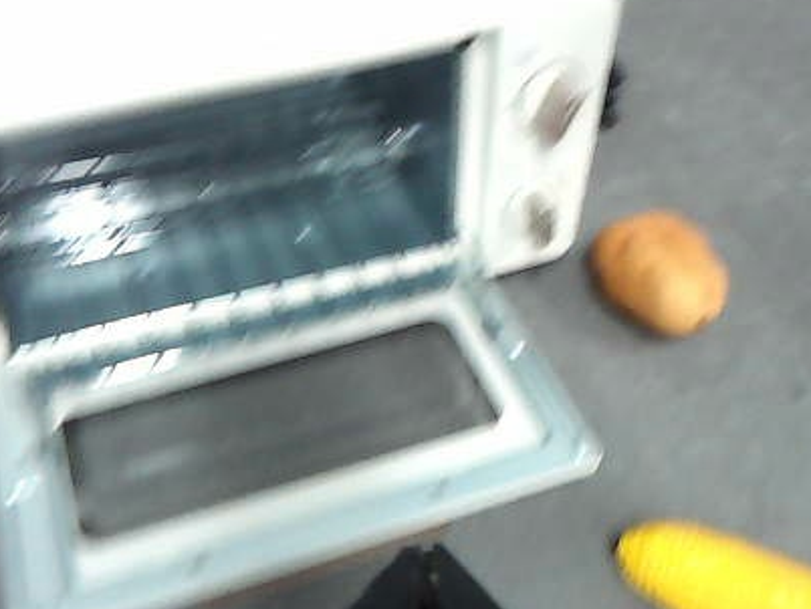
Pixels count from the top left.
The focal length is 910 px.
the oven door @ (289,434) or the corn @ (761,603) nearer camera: The corn
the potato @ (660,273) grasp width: 6.7 centimetres
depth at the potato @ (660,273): 52.8 centimetres
